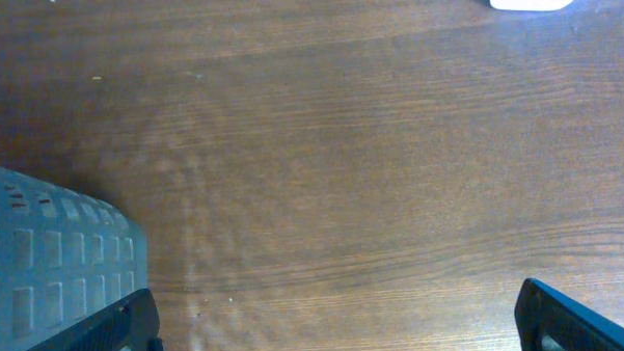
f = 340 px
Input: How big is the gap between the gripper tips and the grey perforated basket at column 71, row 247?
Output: 23.5 centimeters
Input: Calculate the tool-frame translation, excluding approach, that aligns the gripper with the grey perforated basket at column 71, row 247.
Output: left by 18.5 centimeters, down by 7.2 centimeters
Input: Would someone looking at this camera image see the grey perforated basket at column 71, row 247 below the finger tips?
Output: no
